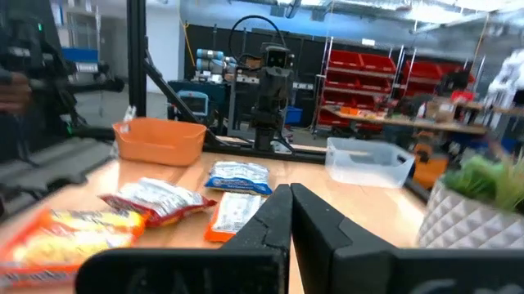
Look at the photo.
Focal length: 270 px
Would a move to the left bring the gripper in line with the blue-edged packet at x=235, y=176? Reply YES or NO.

YES.

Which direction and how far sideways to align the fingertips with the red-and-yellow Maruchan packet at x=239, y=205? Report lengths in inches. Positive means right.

-1.9

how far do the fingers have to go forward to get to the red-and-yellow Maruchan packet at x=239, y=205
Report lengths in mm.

272

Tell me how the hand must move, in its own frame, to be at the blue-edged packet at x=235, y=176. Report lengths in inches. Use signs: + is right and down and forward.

(-2.6, 7.1, 14.6)

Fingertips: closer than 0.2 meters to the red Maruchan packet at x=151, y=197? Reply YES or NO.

NO.

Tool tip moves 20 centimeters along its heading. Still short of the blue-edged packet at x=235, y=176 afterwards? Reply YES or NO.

YES.

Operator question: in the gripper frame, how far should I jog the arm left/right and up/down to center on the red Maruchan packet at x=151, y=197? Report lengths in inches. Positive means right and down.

(-7.0, 6.0)

